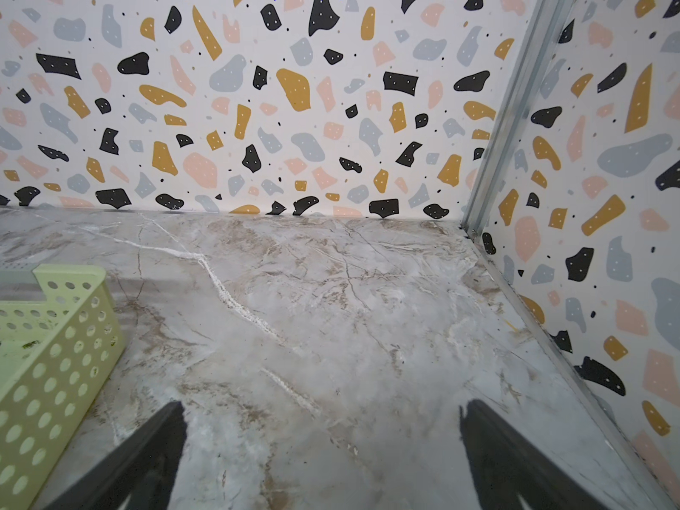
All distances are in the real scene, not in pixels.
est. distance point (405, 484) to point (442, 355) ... 120 mm
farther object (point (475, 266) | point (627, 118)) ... point (475, 266)
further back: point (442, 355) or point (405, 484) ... point (442, 355)
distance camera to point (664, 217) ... 280 mm
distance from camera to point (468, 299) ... 366 mm
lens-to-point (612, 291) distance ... 322 mm
